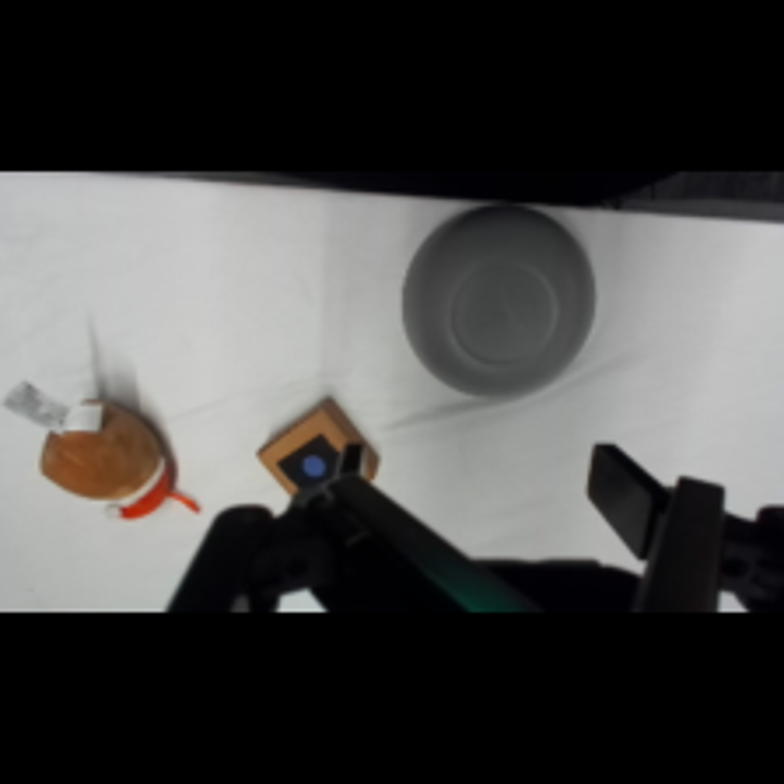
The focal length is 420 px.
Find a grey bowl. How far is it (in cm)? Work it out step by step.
Location: (498, 299)
Endpoints: (432, 369), (565, 235)
Span in pixels = √((565 − 432)² + (369 − 235)²) = 189 px
Real span ≈ 15.1 cm
Depth = focal length × real span / span in pixels = 420 × 15.1 / 189 = 33.6 cm
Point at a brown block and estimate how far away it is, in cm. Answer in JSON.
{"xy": [327, 421], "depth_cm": 40.6}
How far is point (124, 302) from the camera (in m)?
0.426
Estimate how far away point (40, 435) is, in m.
0.481
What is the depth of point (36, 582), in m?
0.545
